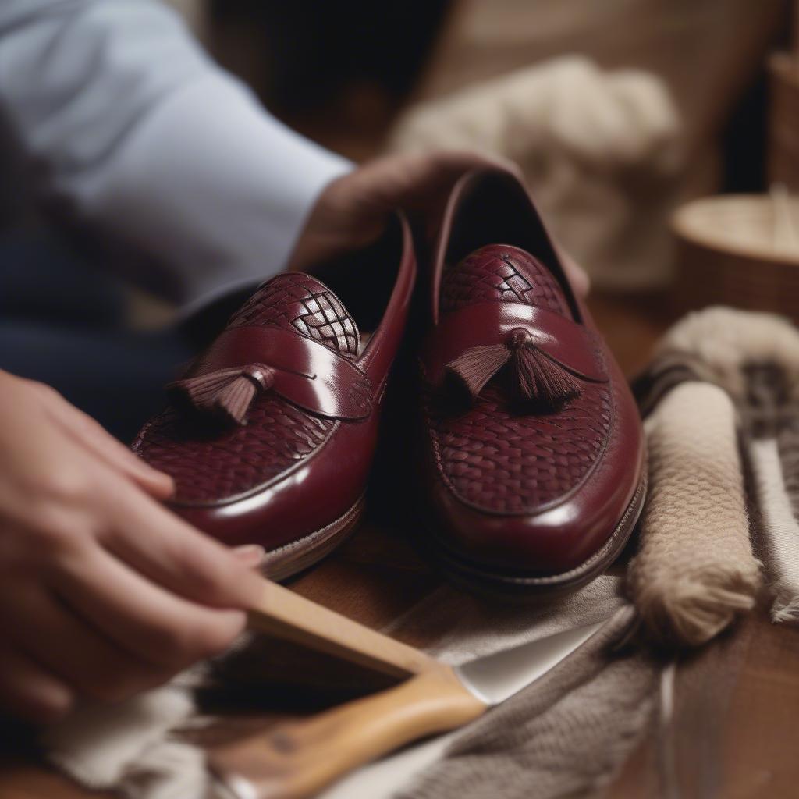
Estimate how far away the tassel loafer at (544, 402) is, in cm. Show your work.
Endpoints: (502, 169), (502, 584)
Physical span ≈ 23.1 cm
Span in the image = 584 - 169 = 415 px
Focal length ≈ 870 px
Distance from the camera = focal length × physical span / span in the image = 870 × 23.1 / 415 = 48.4 cm
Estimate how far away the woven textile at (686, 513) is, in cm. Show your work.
Endpoints: (667, 394), (708, 642)
Physical span ≈ 14.0 cm
Span in the image = √((708 - 667)² + (642 - 394)²) = 251 px
Distance from the camera = focal length × physical span / span in the image = 870 × 14.0 / 251 = 48.5 cm
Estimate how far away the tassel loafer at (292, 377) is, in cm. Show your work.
Endpoints: (409, 226), (172, 510)
Physical span ≈ 20.0 cm
Span in the image = √((409 - 172)² + (510 - 226)²) = 370 px
Distance from the camera = focal length × physical span / span in the image = 870 × 20.0 / 370 = 47.0 cm
